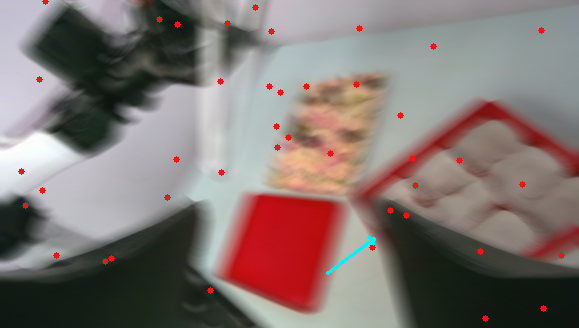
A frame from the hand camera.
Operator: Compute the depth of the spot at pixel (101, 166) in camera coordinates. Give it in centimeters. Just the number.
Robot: 83.2
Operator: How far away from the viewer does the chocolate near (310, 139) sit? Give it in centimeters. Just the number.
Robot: 69.6
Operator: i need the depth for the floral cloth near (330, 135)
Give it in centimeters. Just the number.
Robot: 66.7
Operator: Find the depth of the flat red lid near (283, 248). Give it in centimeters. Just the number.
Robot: 59.9
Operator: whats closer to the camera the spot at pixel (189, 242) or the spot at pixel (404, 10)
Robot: spot at pixel (189, 242)
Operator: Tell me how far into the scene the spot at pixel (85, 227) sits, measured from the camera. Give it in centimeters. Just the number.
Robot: 83.5
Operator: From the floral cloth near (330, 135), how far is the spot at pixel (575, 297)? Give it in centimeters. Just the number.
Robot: 62.7
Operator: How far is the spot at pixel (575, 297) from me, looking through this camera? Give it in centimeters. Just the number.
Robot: 4.7
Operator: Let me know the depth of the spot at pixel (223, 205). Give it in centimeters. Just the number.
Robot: 78.1
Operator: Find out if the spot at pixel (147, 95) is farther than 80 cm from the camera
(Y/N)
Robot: N
